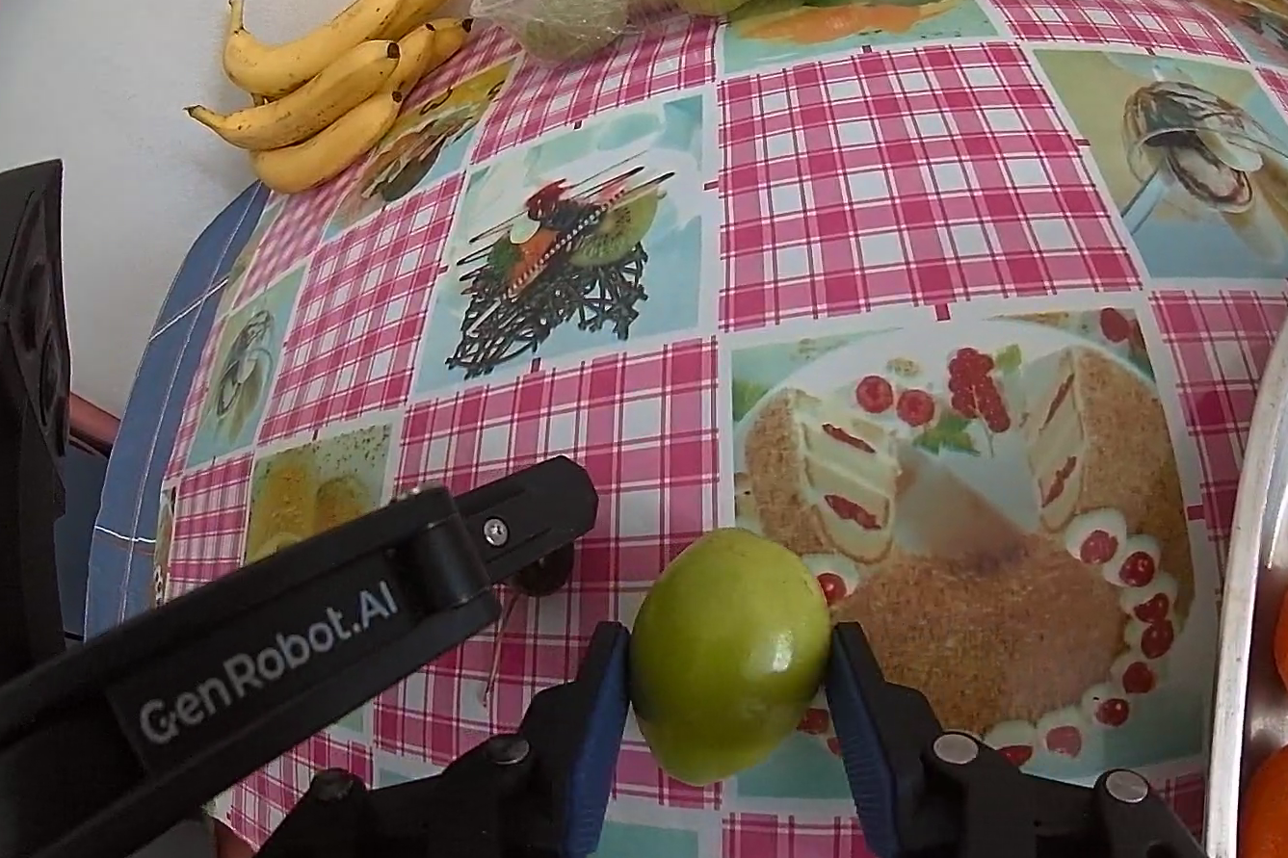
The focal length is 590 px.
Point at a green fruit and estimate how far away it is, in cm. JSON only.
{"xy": [730, 656], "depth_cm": 10.0}
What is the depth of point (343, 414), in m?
0.206
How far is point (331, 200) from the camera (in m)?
0.284
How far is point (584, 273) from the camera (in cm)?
18.3
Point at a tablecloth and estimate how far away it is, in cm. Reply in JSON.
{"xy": [918, 163], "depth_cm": 15.5}
